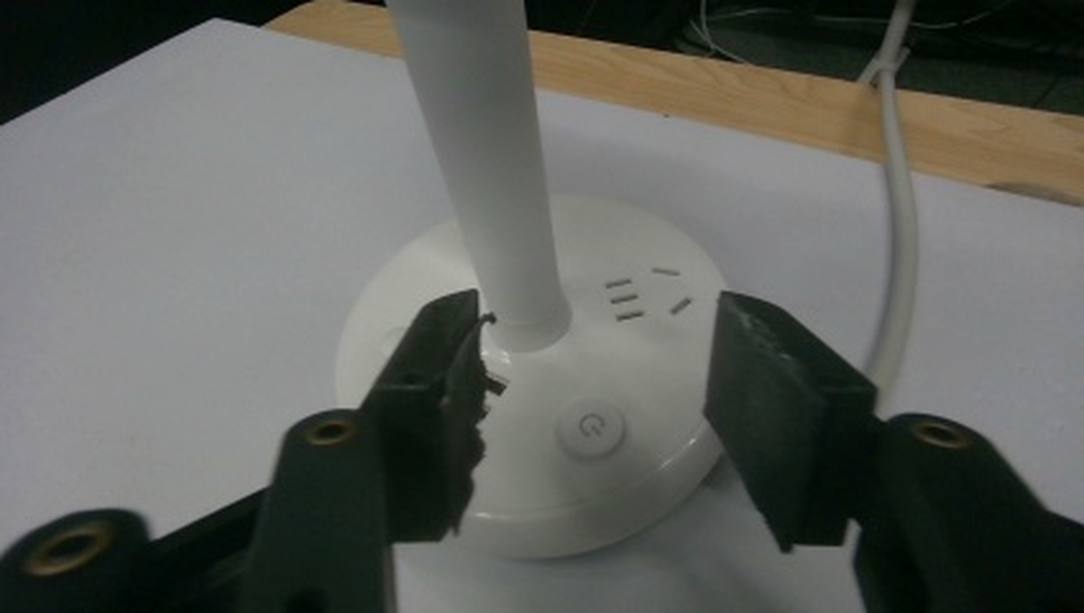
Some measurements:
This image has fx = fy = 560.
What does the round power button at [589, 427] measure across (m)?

0.017 metres

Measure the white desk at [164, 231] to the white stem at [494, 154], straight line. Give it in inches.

9.1 inches

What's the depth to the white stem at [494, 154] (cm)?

10.9 centimetres

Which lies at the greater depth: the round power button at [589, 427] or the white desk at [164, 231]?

the white desk

